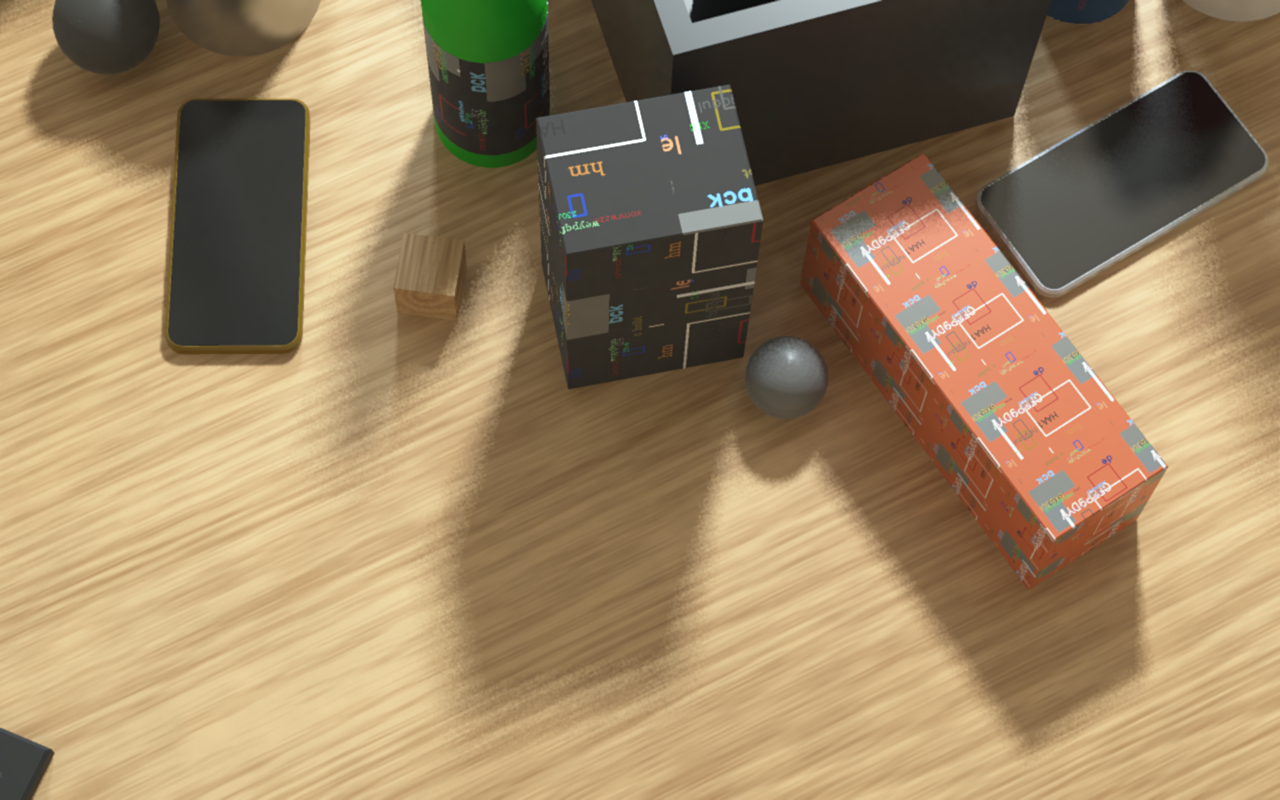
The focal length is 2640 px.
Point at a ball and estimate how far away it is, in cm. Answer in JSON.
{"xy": [786, 377], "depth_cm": 133.1}
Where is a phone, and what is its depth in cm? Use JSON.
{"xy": [238, 226], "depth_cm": 139.3}
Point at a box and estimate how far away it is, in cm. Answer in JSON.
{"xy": [978, 371], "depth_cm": 129.3}
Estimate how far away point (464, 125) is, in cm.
137.7
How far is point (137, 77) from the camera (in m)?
1.434
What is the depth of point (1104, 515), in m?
1.285
